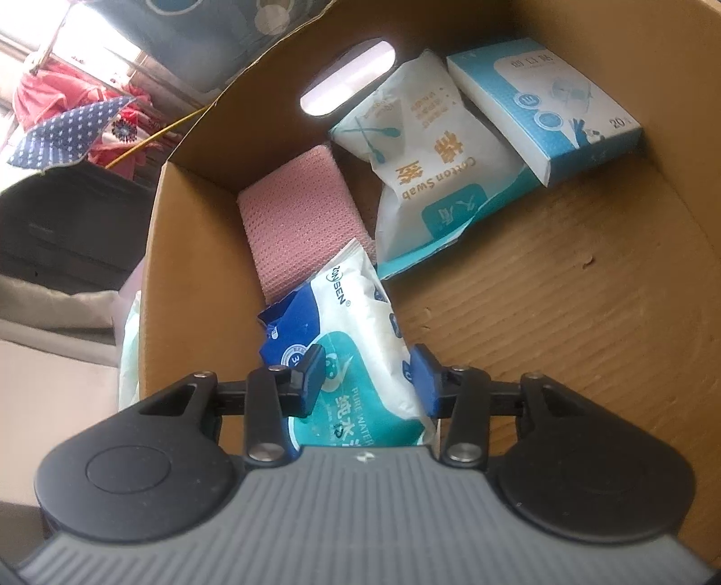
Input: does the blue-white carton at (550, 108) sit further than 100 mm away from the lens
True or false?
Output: True
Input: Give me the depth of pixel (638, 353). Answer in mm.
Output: It's about 125 mm away.
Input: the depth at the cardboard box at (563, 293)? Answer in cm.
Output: The cardboard box at (563, 293) sits about 15.5 cm away.
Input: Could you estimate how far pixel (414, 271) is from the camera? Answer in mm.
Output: Maybe 206 mm.
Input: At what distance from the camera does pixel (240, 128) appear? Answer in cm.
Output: Estimated at 20.0 cm.
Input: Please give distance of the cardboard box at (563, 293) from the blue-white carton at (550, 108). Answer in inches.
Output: My estimate is 3.8 in.
